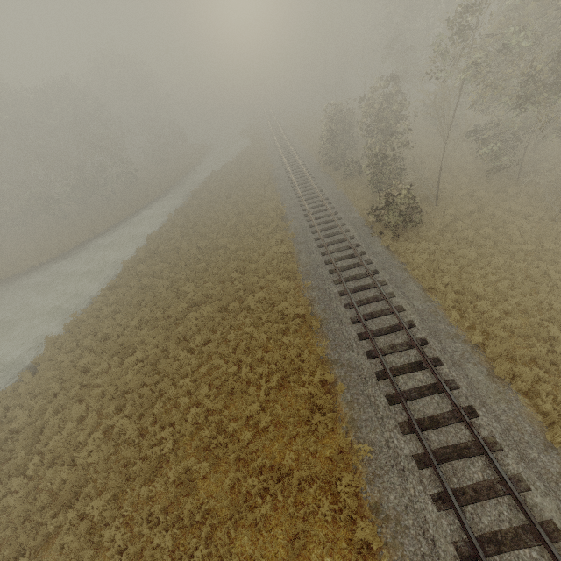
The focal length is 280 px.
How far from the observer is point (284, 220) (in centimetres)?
2369

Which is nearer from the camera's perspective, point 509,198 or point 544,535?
point 544,535

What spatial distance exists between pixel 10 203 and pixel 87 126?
13.8 m

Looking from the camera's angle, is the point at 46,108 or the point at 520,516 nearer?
the point at 520,516

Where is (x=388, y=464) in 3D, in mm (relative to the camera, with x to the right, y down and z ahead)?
(3359, 5698, 8703)

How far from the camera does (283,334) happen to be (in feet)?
47.4

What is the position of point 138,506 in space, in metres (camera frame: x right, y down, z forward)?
(-5.03, 7.98, 9.91)

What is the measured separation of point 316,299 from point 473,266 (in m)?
8.39

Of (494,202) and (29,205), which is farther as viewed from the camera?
(29,205)

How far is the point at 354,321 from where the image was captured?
42.9ft

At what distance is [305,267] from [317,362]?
676 cm

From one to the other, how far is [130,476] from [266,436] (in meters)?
5.47

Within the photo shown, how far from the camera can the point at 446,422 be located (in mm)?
9008

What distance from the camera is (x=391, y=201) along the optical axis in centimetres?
1692

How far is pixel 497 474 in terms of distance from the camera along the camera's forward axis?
308 inches

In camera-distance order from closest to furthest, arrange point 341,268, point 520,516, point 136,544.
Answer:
point 520,516, point 136,544, point 341,268

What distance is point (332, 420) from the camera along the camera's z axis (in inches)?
410

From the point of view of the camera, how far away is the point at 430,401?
31.7ft

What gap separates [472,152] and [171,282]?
28.1m

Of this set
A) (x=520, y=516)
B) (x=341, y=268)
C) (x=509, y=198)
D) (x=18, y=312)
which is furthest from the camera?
(x=18, y=312)

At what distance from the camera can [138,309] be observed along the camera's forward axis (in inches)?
736
